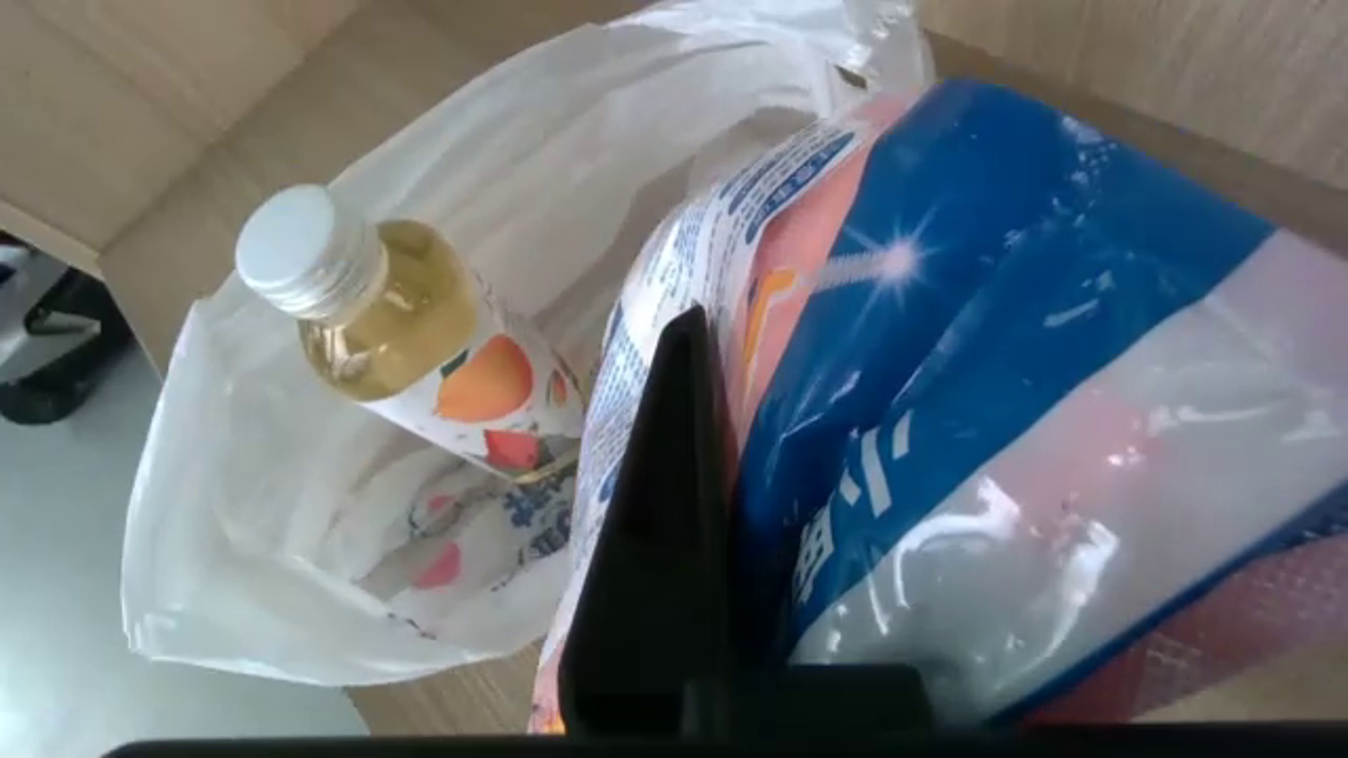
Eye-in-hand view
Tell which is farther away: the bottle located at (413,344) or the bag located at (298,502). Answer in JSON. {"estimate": "bag"}
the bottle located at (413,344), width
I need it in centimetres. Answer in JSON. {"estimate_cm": 6.0}
